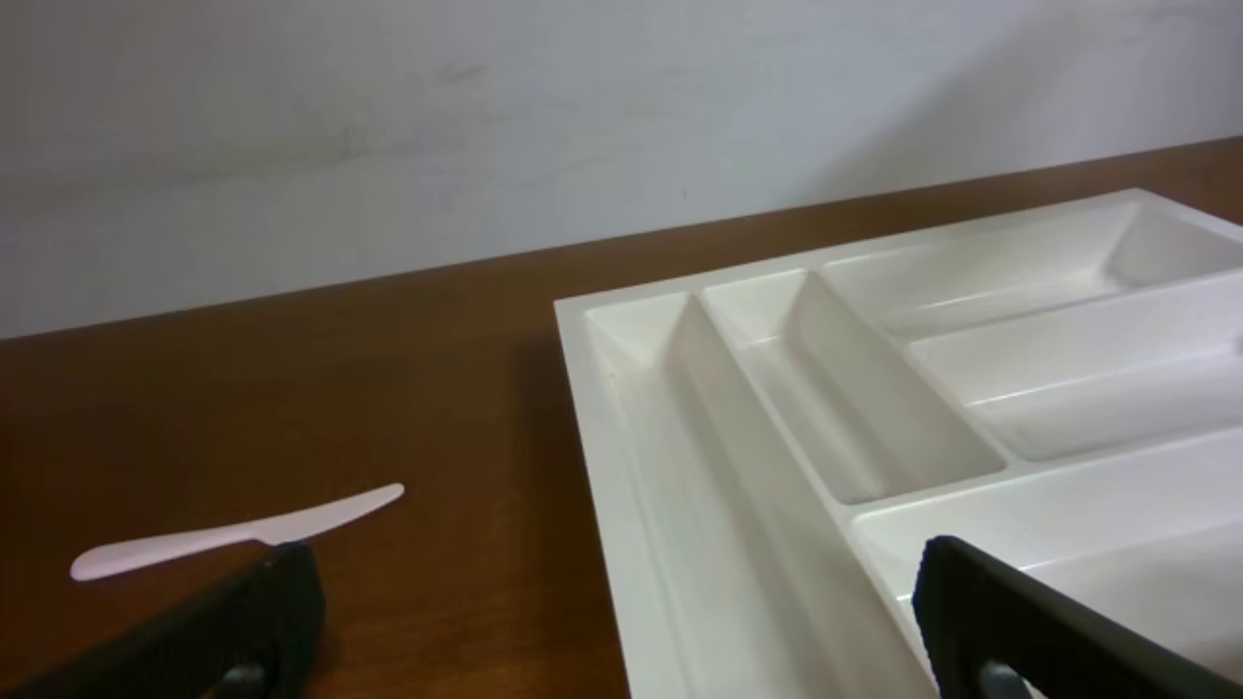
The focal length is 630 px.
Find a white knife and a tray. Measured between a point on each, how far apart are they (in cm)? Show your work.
White knife: pixel (109, 560), depth ≈ 33.7 cm
Tray: pixel (740, 375), depth ≈ 33.5 cm
Offset across the image ≈ 35.4 cm
Depth offset = 33.7 - 33.5 = 0.2 cm
Total distance = √(offset across the image² + depth offset²) = √(35.4² + 0.2²) = 35.4 cm
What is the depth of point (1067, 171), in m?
0.628
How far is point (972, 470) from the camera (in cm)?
27.8
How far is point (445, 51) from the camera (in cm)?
52.6
